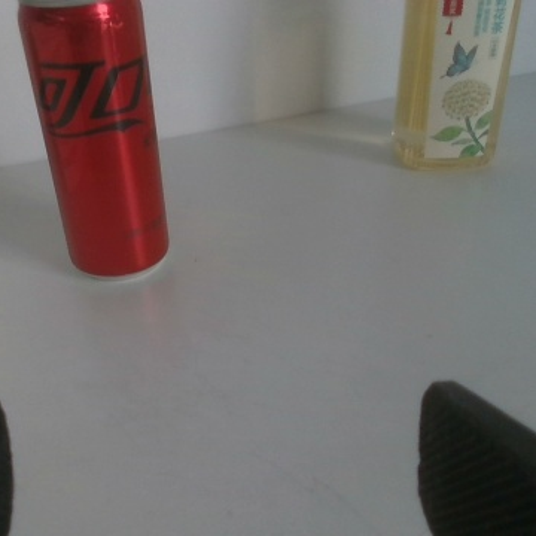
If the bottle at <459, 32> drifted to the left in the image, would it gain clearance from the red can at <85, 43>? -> No.
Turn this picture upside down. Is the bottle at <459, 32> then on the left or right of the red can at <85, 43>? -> Left.
